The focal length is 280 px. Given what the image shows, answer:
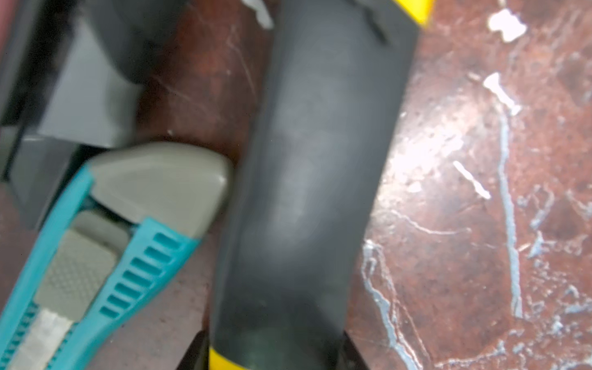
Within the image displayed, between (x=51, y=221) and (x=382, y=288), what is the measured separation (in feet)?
0.307

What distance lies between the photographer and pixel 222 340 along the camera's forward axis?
0.224 feet

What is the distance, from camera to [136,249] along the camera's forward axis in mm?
65

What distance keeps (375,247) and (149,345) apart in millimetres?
85

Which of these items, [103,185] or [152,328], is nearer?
[103,185]

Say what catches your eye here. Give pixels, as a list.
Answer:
- black-and-yellow art knife (309, 167)

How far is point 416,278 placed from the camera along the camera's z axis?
0.293ft

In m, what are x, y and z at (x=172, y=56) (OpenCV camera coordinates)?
(-0.031, -0.030, 0.068)

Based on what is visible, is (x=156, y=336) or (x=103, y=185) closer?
(x=103, y=185)

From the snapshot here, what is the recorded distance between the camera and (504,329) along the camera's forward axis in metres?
0.096

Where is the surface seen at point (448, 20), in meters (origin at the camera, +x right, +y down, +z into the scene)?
(0.036, -0.036, 0.069)

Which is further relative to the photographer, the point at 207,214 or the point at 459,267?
the point at 459,267

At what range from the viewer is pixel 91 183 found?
0.204ft

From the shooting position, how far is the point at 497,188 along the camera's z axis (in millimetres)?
81

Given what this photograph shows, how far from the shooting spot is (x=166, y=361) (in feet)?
0.317

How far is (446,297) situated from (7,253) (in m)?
0.142

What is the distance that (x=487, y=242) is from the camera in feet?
0.283
